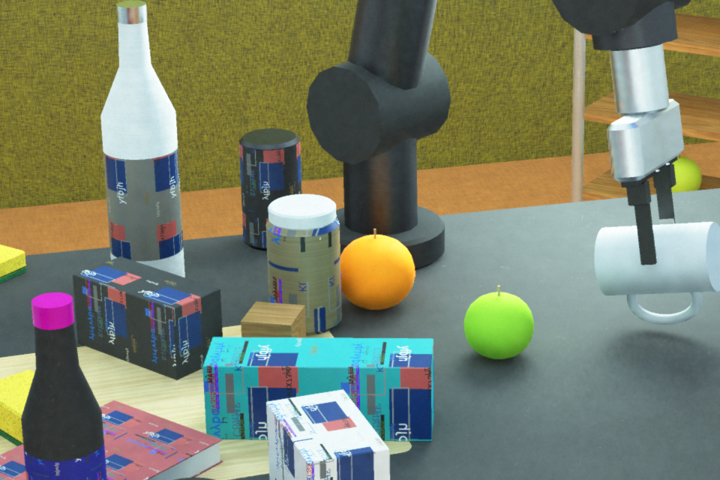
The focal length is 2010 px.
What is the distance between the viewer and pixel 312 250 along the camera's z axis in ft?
6.374

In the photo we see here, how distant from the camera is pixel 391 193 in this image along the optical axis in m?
2.123

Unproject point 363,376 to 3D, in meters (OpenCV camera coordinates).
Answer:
(0.003, 0.117, 1.739)

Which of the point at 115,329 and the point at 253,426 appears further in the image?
the point at 115,329

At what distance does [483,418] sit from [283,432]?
25.5cm

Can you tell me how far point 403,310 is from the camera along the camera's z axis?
6.679 feet

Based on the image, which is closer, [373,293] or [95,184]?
[373,293]

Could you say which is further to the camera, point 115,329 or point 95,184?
point 95,184

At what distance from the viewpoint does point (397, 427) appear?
1.754 metres

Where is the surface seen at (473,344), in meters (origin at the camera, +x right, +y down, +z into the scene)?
(0.107, 0.099, 1.902)

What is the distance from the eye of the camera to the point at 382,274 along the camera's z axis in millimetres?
1996

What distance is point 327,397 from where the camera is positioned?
5.432 feet

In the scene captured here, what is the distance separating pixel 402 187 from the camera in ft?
6.978

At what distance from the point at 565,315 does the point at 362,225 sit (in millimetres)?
255

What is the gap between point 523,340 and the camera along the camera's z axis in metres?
1.895

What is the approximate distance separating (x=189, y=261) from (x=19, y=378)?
39.2 centimetres

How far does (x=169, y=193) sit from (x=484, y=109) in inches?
103.10

